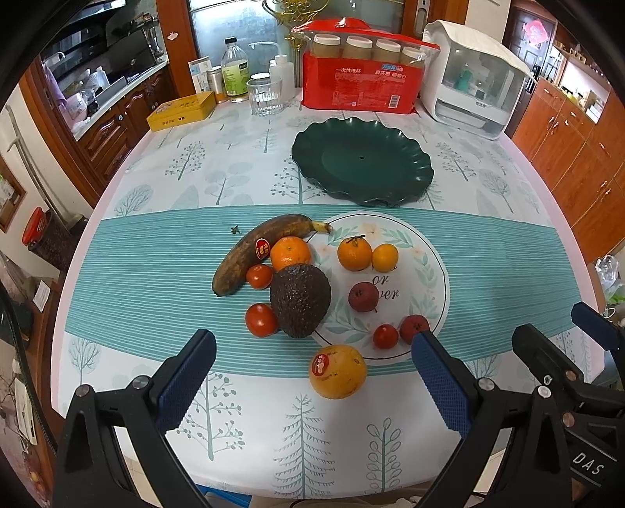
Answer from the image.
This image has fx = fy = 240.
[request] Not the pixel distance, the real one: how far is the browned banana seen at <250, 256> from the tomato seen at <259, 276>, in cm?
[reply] Approximately 2.6 cm.
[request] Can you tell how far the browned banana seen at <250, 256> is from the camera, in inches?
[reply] Roughly 10.5 in.
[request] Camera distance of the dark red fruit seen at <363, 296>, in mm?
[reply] Depth: 247 mm.
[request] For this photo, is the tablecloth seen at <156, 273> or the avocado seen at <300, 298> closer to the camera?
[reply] The avocado is closer to the camera.
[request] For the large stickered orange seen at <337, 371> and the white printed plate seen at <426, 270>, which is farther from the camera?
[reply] The white printed plate sits farther back.
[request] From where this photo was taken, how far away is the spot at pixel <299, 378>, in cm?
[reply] Depth: 22.9 cm.
